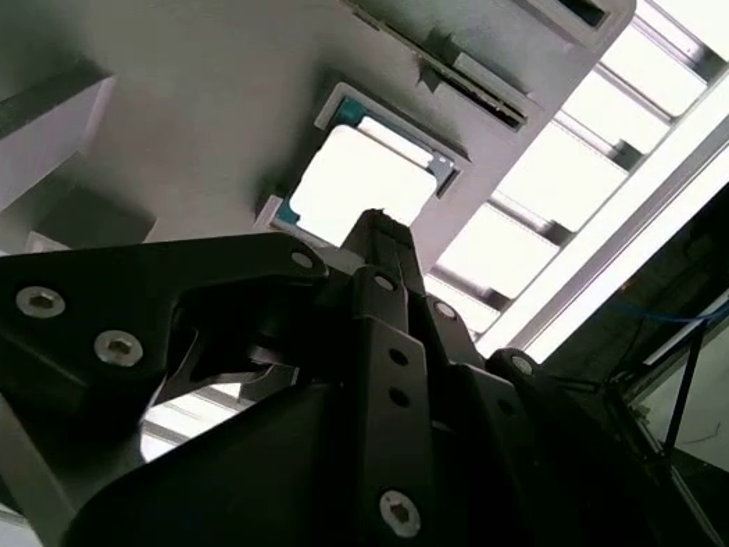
What's the 3D distance the cpu at pixel (364, 177) to the spot at pixel (179, 47)? I need it in inches.
Answer: 3.0
i need the depth for the spot at pixel (592, 232)
I need it in inches.
Answer: 9.4
Where along the depth axis is the spot at pixel (343, 90), counting from the camera? I need it in inches.
Answer: 7.2
